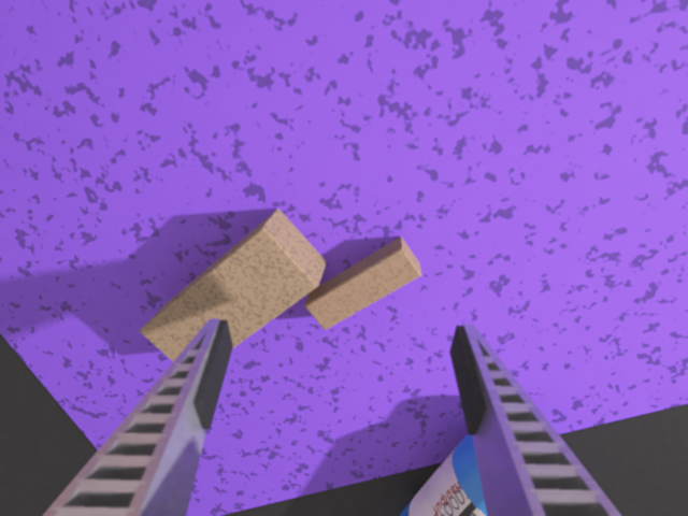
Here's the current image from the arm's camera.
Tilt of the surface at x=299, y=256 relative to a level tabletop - 89°
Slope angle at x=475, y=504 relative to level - 38°
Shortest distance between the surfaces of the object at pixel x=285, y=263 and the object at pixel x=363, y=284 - 0.3 inches
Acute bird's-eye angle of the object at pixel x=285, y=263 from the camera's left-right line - 40°
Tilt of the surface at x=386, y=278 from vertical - 90°
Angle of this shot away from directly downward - 23°
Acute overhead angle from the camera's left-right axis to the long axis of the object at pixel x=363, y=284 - 35°
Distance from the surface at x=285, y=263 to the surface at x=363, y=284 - 1.6 inches
